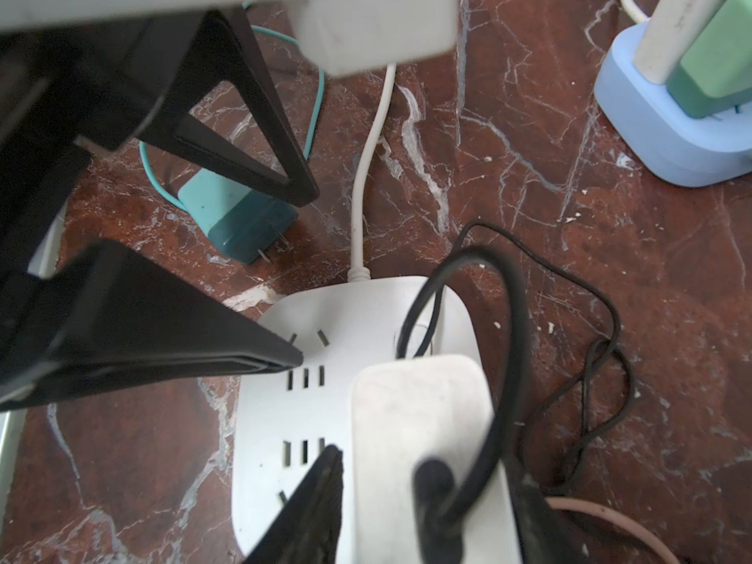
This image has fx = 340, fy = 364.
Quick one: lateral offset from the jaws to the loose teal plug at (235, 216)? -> Left: 8.7 cm
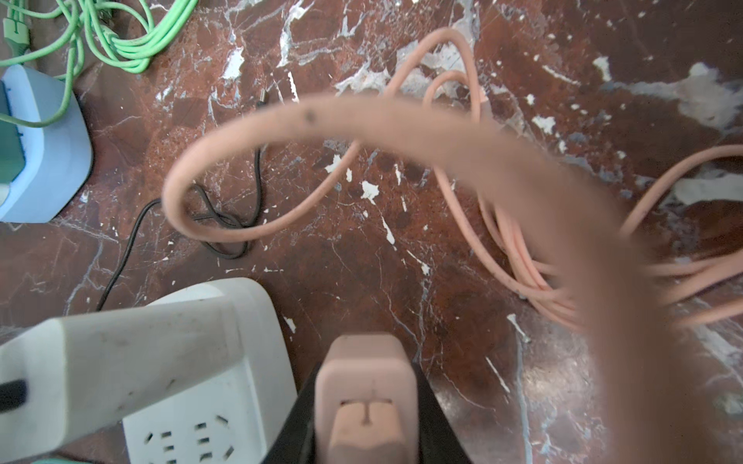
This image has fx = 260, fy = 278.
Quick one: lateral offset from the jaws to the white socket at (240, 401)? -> Left: 5.8 cm
